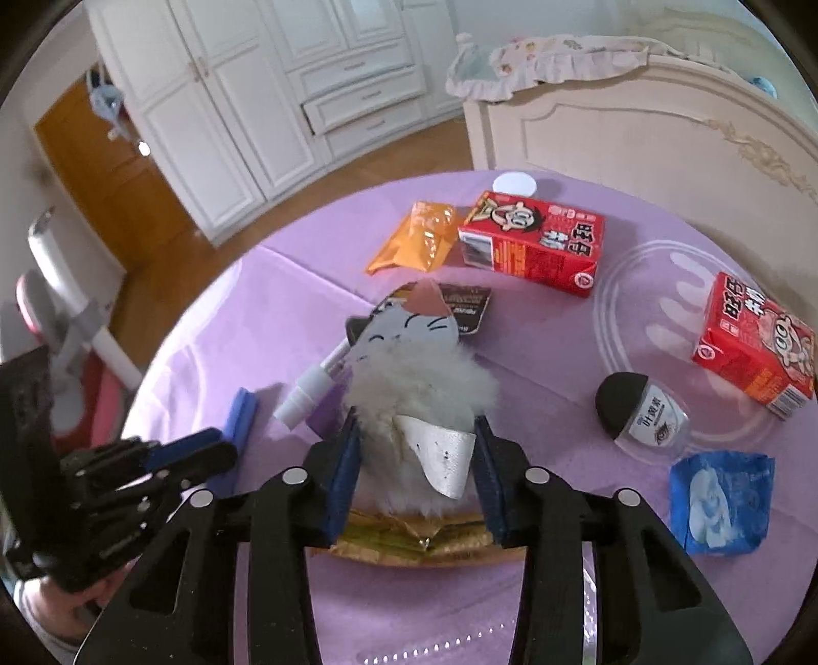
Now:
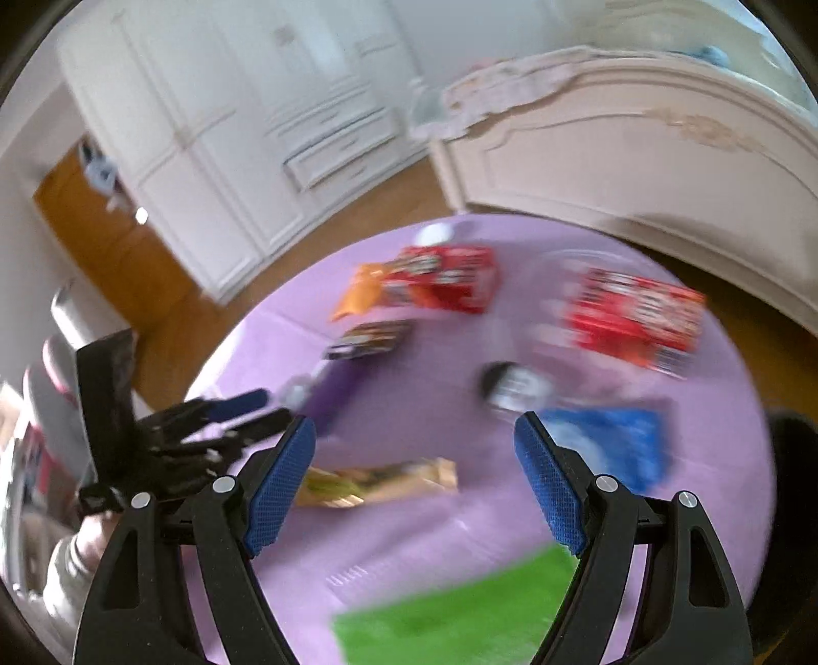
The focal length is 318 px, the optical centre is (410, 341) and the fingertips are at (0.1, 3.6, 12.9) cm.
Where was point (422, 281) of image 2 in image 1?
[521, 238]
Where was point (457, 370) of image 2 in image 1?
[563, 373]
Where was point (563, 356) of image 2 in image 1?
[689, 376]
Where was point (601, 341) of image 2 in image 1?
[733, 366]
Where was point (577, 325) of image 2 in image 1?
[716, 341]
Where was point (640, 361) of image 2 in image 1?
[763, 398]
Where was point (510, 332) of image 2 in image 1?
[624, 331]
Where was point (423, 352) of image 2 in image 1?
[511, 339]
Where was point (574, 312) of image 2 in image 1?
[709, 323]
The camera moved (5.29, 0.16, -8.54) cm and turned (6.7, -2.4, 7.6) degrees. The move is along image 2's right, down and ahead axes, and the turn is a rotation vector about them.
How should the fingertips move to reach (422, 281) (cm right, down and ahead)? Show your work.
In image 1: (521, 238)
Lens distortion: small
With the camera's turn undone = (521, 238) rotated by (-6.7, 2.4, -7.6) degrees = (520, 262)
Parallax in x = 520 - 422 = 98 px
Pixels from centre = 520 - 410 = 110 px
Depth = (focal length * move right - pixels from centre * move ahead) / parallax = (318 * 5.29 - 110 * (-8.54)) / 98 = (1682.22 - (-939.4)) / 98 = 2621.62 / 98 = 26.8 cm
Right of the camera = (x - centre x) * depth / focal length = (422 - 410) * 26.8 / 318 = 1.0 cm
Down from the camera = (y - centre y) * depth / focal length = (281 - 341) * 26.8 / 318 = -5.1 cm
Offset = (right, down, depth) - fingertips = (1.0, -5.1, 26.8) - (0.1, 3.6, 12.9) = (0.9, -8.7, 13.9) cm
Between the fingers? no
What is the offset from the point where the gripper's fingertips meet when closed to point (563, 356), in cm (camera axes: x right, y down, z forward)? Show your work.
In image 1: (689, 376)
Lens distortion: too large to triangulate
Depth by eye ~ 20.1 cm
Right of the camera ~ 10.6 cm
Down from the camera ~ 1.1 cm
Offset = (right, down, depth) - fingertips = (10.6, 1.1, 20.1) - (0.1, 3.6, 12.9) = (10.5, -2.5, 7.2) cm
Between the fingers? no
